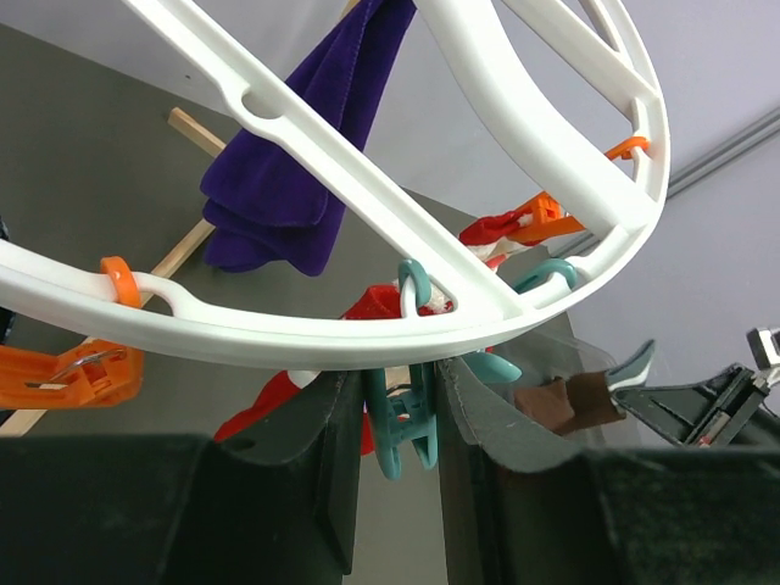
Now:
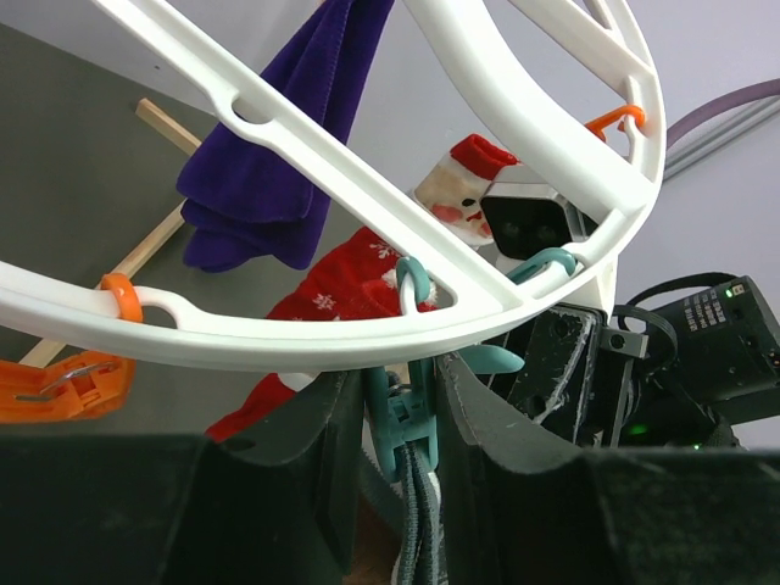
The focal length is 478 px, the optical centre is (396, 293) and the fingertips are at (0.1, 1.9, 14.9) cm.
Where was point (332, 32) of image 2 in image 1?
[349, 44]
